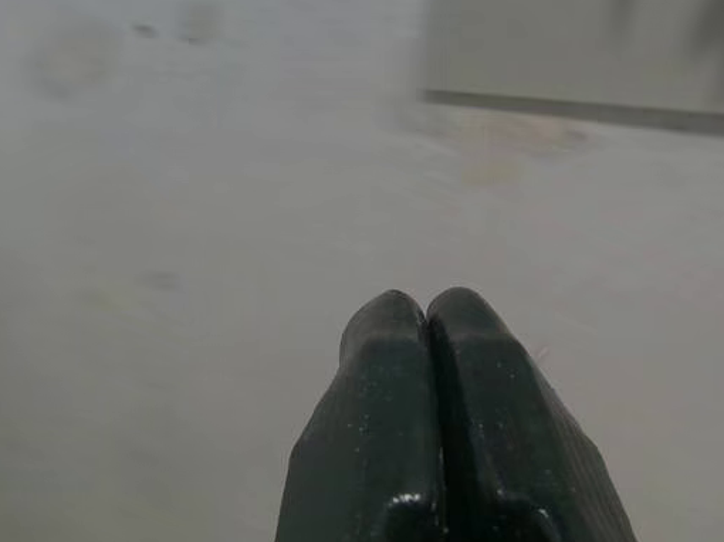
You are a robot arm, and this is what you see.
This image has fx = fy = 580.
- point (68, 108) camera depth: 0.465 m
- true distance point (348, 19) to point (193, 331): 0.289 m
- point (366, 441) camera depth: 0.061 m
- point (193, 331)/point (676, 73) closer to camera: Point (676, 73)
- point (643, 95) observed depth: 0.336 m
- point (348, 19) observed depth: 0.373 m
